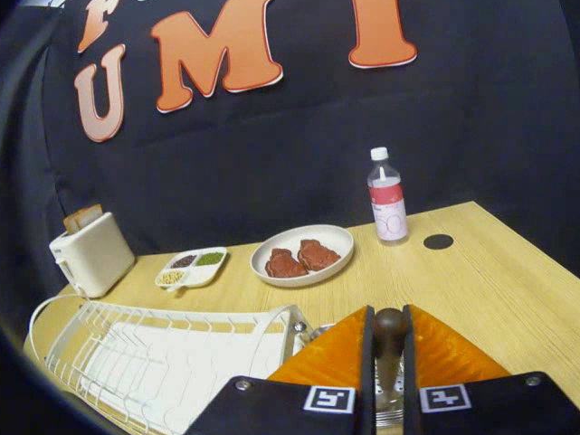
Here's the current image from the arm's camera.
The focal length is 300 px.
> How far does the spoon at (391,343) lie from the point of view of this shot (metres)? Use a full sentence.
The camera's distance to the spoon at (391,343) comes out to 0.110 m.
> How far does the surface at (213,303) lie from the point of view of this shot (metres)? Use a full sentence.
The camera's distance to the surface at (213,303) comes out to 0.452 m.
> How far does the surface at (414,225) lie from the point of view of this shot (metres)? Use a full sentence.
The camera's distance to the surface at (414,225) comes out to 0.516 m.
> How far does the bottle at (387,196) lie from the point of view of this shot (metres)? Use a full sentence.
The camera's distance to the bottle at (387,196) comes out to 0.447 m.
